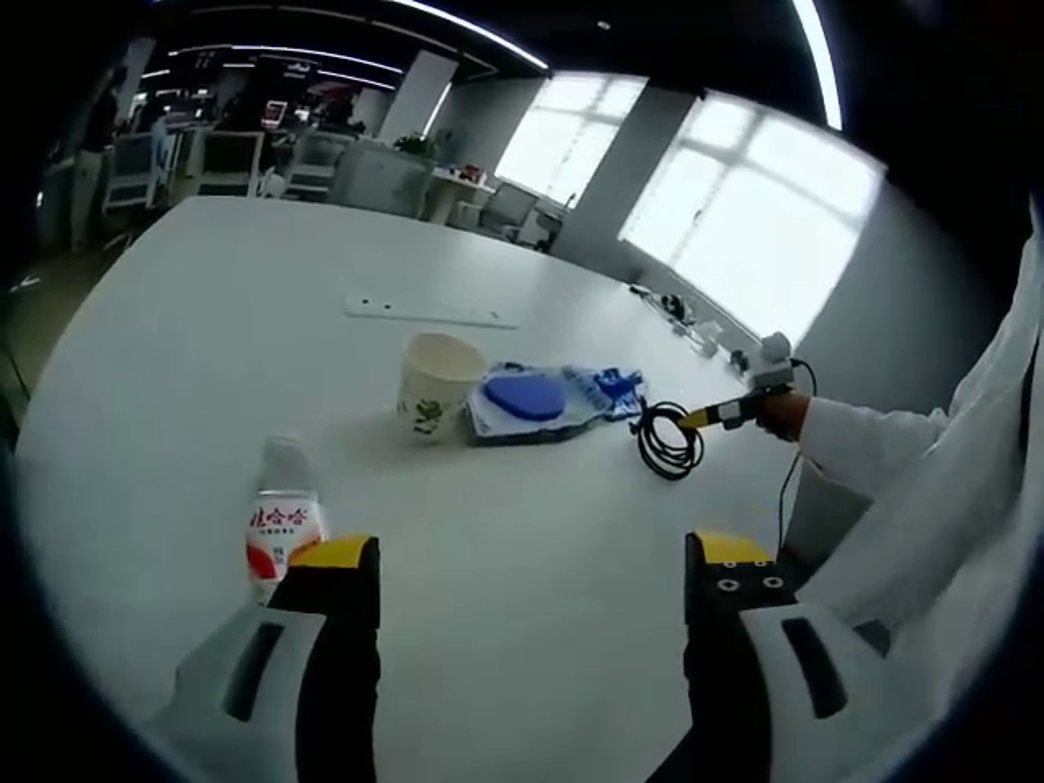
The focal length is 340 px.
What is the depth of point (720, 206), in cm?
207.8
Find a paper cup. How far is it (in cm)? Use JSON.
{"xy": [437, 385], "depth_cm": 25.4}
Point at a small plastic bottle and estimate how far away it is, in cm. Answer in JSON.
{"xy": [283, 519], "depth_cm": 13.4}
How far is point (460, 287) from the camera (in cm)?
62.4
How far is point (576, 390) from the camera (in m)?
0.465
